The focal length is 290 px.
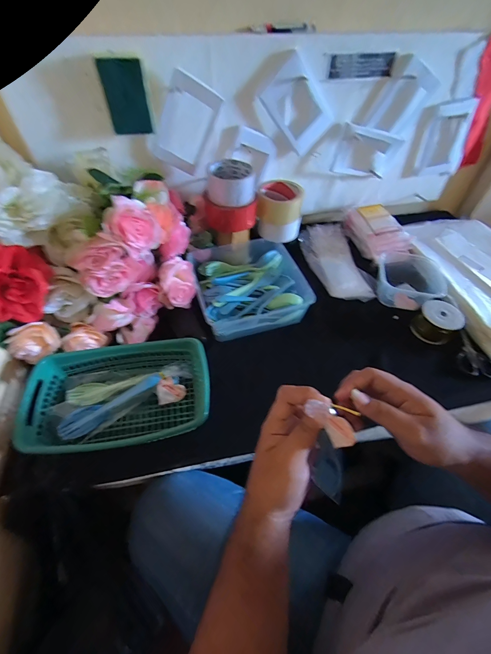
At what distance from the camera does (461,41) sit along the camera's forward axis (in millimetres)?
530

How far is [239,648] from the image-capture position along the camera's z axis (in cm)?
25.1

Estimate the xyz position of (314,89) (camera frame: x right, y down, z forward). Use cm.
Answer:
(12.7, -43.7, 53.3)

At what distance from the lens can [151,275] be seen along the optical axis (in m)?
0.511

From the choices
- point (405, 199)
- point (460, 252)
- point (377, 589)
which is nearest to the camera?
point (377, 589)

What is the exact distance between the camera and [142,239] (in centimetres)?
42.4

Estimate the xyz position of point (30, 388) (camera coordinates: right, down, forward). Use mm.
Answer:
(-297, 86, 401)

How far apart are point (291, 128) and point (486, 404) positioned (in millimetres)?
625

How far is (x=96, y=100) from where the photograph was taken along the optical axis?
1.530ft

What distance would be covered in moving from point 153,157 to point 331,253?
426mm

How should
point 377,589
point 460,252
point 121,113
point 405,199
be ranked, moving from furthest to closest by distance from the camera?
1. point 405,199
2. point 460,252
3. point 121,113
4. point 377,589

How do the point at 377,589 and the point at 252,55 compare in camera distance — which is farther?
the point at 252,55

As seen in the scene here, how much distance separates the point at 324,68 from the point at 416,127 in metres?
0.244

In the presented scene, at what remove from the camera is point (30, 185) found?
0.386 m

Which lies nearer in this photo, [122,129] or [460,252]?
[122,129]

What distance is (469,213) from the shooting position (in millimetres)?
1321

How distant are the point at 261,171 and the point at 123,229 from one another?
351mm

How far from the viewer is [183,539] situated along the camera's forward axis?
1.266 ft

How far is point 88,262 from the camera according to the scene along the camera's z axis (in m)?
0.410

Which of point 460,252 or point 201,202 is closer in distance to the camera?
point 201,202

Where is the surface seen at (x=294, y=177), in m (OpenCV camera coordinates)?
(0.110, -0.338, 0.651)

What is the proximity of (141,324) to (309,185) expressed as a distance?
49.9 cm

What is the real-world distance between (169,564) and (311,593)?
18.4 centimetres
